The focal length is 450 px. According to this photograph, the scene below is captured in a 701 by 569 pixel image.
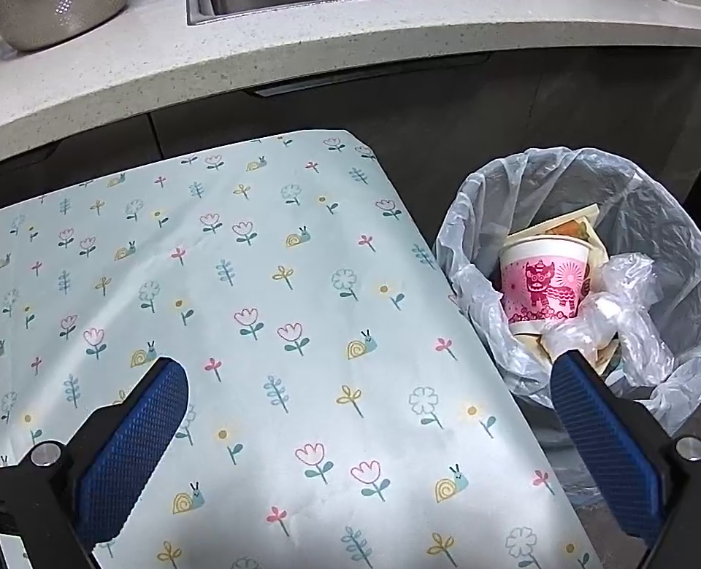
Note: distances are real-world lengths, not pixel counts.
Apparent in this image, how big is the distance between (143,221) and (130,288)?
69mm

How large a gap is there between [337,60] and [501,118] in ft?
0.910

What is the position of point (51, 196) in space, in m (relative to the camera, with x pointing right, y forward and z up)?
(-0.294, 0.364, 0.076)

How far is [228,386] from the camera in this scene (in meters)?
0.254

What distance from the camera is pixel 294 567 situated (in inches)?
7.53

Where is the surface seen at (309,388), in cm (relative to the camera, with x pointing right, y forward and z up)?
(-2.4, 25.2, -6.0)

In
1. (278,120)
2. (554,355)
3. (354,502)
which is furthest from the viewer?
(278,120)

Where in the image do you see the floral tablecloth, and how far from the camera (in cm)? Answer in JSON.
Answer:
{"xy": [144, 278], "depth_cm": 30.1}

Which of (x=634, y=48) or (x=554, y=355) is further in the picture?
(x=634, y=48)

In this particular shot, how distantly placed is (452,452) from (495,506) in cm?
3.9

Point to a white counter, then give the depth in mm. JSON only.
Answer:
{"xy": [290, 44], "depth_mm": 391}

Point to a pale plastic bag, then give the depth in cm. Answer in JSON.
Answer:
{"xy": [686, 219], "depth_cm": 31.4}

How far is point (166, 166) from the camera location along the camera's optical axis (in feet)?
1.246

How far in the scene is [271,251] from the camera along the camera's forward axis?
315mm

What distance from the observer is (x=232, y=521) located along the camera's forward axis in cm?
20.5

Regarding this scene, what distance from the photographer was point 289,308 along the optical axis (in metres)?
0.285

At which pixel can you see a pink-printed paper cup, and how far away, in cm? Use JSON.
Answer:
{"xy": [543, 289], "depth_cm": 34.4}

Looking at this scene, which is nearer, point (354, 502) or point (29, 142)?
point (354, 502)

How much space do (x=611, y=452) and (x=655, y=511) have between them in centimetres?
2.0

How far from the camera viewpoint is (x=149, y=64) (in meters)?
0.375

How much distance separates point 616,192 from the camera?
367mm
